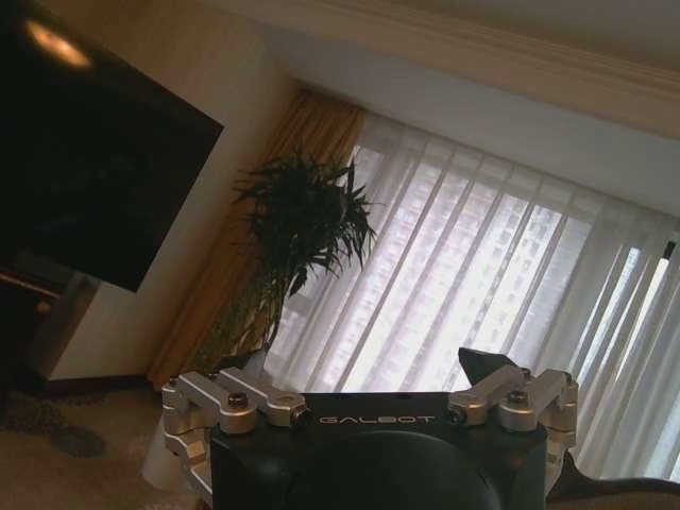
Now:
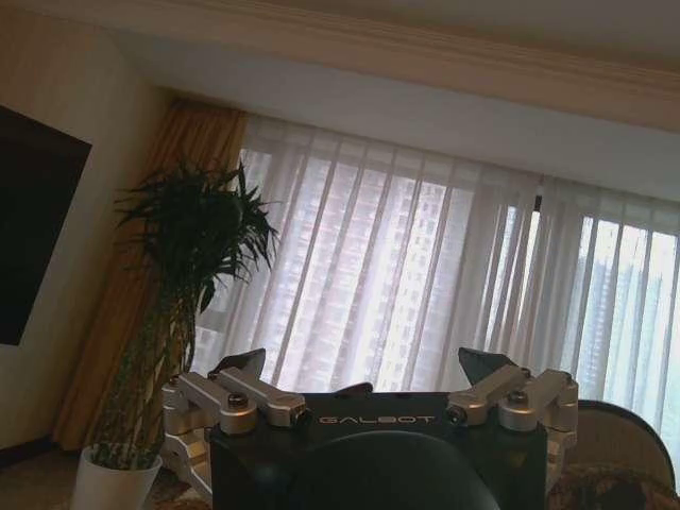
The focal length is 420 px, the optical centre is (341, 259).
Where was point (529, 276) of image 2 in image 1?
[643, 325]
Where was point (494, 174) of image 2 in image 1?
[621, 208]
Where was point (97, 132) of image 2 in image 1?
[230, 115]
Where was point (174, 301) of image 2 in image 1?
[268, 281]
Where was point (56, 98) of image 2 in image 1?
[202, 81]
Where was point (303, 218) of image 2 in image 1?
[403, 217]
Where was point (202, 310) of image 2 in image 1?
[291, 294]
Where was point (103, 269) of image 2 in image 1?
[213, 238]
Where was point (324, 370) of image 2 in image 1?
[394, 371]
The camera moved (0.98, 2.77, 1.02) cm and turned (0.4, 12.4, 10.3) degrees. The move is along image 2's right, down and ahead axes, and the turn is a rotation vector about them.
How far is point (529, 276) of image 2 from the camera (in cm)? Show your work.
Match in image 1: (643, 325)
Lens distortion: small
With the camera's turn undone = (643, 325) rotated by (-0.4, -12.4, -10.3) degrees = (529, 279)
Shift in y = 279 − 276 = 3 px, too small to triangulate
Depth by eye ≈ 256.8 cm
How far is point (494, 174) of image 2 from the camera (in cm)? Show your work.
Match in image 1: (621, 208)
Lens distortion: small
With the camera's turn undone = (621, 208) rotated by (-0.4, -12.4, -10.3) degrees = (493, 180)
Shift in y = 180 − 174 = 6 px, too small to triangulate
Depth by eye ≈ 268.3 cm
